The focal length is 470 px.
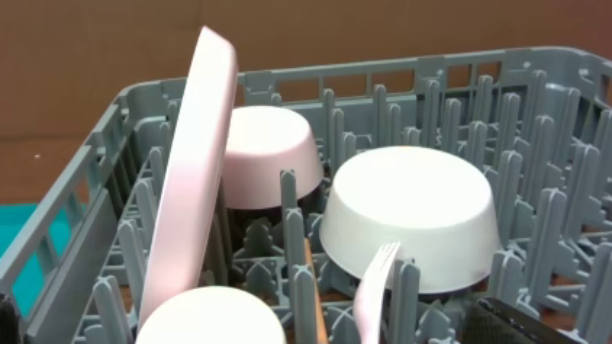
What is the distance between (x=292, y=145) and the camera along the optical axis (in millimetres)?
368

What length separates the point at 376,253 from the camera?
286mm

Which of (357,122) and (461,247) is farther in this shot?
(357,122)

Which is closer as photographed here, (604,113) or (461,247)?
(461,247)

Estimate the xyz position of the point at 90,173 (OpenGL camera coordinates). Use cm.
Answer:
(-17.5, -0.1, -36.4)

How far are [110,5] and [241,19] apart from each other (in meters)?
0.165

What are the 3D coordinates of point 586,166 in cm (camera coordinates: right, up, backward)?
(20.5, 0.5, -37.7)

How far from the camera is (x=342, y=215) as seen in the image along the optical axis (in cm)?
30.3

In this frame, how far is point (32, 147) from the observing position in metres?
0.611

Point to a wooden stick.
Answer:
(322, 334)

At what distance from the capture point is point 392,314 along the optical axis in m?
0.263

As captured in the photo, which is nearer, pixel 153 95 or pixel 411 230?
pixel 411 230

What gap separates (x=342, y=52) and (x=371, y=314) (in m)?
0.394

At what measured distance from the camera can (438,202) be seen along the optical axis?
292mm

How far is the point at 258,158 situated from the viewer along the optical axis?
358 mm

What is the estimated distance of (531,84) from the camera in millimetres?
524

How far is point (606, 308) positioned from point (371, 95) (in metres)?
0.319

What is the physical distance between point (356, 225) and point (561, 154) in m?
0.287
